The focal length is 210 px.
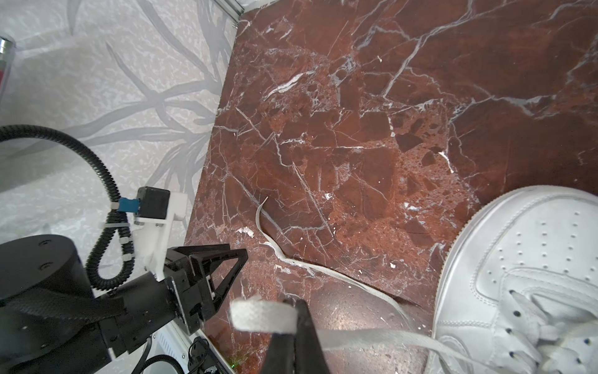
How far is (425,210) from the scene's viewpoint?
0.822 feet

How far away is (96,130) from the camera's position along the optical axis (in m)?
0.43

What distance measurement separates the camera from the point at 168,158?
1.804 ft

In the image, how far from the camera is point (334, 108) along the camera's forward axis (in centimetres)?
34.3

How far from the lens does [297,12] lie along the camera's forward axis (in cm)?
42.5

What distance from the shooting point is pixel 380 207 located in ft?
0.92

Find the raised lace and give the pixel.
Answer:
(263, 318)

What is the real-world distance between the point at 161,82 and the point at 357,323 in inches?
23.94

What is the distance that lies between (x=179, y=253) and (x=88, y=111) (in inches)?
15.01

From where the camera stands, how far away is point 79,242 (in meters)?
0.45

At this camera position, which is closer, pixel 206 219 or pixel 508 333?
pixel 508 333

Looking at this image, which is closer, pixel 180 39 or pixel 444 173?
pixel 444 173

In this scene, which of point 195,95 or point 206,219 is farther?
point 195,95

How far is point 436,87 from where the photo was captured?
0.26 meters

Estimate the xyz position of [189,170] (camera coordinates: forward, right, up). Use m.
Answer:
(0.596, -0.289, 0.046)

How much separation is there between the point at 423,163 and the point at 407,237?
0.287ft

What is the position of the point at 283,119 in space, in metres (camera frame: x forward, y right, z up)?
(0.408, -0.016, 0.124)

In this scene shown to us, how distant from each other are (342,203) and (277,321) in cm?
25.1
